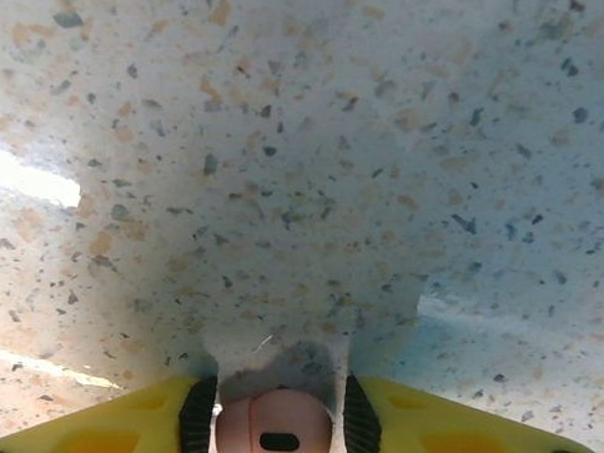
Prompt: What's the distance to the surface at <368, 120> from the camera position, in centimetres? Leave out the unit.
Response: 7.0

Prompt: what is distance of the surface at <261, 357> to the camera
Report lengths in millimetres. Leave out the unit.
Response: 89

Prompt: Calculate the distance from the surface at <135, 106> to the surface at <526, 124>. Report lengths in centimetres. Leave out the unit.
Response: 5.6

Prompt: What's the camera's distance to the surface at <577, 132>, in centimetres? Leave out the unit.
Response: 7.5

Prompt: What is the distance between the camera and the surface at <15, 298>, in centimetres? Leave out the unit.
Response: 7.7

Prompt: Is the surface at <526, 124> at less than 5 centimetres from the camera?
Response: no

